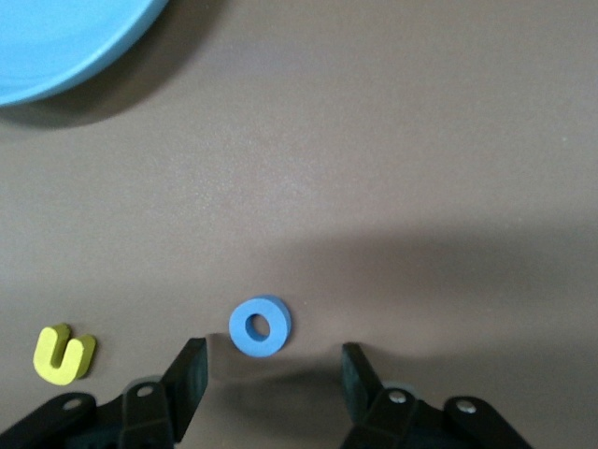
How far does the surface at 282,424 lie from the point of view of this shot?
around 158 millimeters
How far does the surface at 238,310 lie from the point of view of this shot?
around 152 millimeters
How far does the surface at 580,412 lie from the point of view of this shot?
around 139 millimeters
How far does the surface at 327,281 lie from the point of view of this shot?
around 153 millimeters
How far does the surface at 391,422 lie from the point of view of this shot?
around 99 millimeters
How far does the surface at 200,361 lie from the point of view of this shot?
around 147 millimeters
